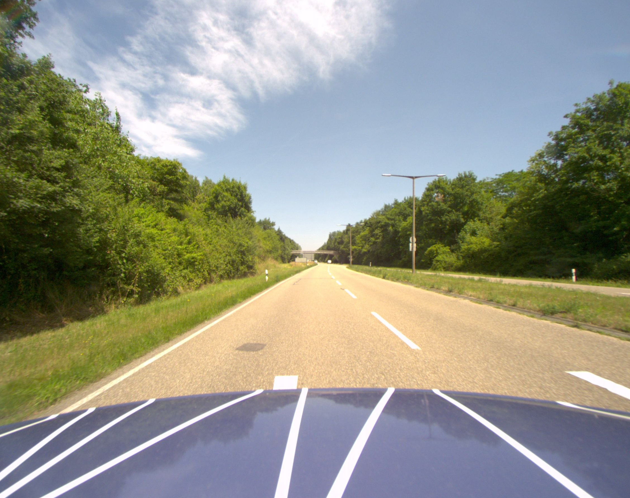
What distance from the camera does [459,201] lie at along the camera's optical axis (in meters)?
43.5

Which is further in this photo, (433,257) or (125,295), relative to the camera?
(433,257)

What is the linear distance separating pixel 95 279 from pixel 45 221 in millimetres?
2831

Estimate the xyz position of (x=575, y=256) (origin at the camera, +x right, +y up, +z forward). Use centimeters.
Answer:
(2067, -66, 2114)

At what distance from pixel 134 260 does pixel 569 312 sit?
43.5 ft

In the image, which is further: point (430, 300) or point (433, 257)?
point (433, 257)

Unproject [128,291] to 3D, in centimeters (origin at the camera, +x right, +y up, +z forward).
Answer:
(-674, -153, 885)

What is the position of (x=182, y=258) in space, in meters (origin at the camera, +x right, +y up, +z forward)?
(-7.91, -0.60, 14.79)

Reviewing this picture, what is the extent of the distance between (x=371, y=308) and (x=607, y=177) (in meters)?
26.2

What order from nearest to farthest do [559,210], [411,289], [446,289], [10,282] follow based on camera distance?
[10,282]
[446,289]
[411,289]
[559,210]

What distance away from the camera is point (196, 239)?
16.3 meters

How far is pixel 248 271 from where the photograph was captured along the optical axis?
26271 mm

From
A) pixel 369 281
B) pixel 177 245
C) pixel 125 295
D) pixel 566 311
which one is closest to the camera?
pixel 566 311

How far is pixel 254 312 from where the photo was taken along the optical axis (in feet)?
26.9

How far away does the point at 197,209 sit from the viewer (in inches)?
1217

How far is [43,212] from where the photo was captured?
5818 mm

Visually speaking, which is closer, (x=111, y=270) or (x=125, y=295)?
(x=111, y=270)

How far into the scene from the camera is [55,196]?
5.61m

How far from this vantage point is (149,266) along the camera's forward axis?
1066 cm

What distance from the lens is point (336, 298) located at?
1106cm

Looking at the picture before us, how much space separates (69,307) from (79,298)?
0.49 m

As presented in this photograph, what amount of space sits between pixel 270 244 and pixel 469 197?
3449 cm

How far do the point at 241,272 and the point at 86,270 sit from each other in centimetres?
1411
